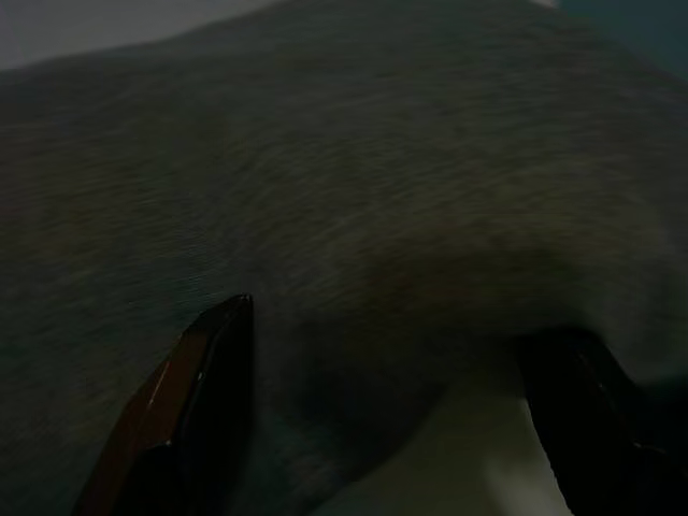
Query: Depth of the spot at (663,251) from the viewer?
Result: Roughly 8 centimetres.
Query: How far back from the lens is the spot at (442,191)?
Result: Roughly 8 centimetres.
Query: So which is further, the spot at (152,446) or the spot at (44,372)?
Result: The spot at (44,372).
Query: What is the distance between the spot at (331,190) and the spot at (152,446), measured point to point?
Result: Roughly 5 centimetres.
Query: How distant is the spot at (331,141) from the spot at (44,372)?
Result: Roughly 8 centimetres.
